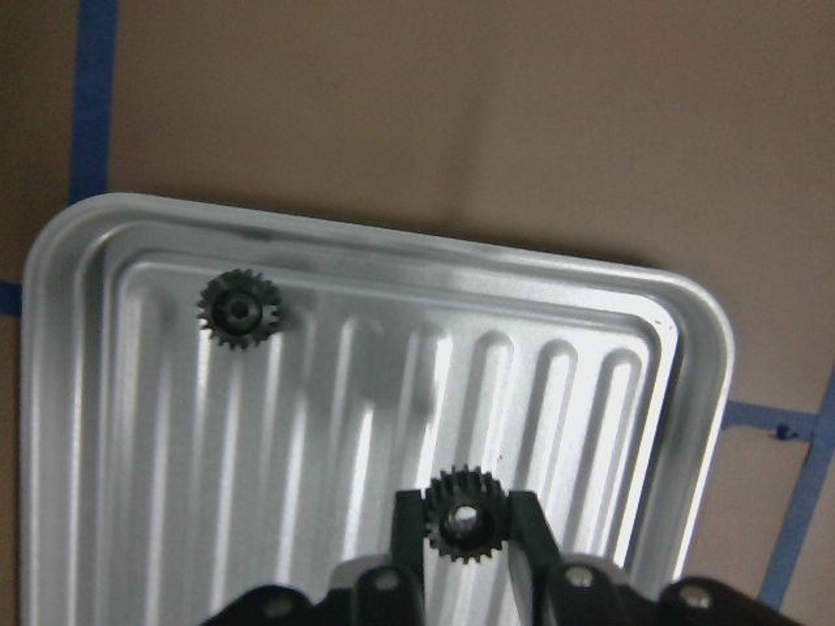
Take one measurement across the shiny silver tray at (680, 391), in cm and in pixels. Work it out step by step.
Actual size ≈ 20.3 cm
Edges: (21, 410), (724, 410)
Apparent size = 724 − 21 = 703 px
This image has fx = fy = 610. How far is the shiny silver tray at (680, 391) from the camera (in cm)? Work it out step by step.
Distance = focal length × actual size ÷ apparent size = 610 × 20.3 ÷ 703 = 17.6 cm
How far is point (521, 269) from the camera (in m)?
0.175
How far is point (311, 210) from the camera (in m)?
0.175
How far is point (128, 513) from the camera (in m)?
0.185
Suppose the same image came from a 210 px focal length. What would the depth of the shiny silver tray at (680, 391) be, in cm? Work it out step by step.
Distance = focal length × actual size ÷ apparent size = 210 × 20.3 ÷ 703 = 6.1 cm
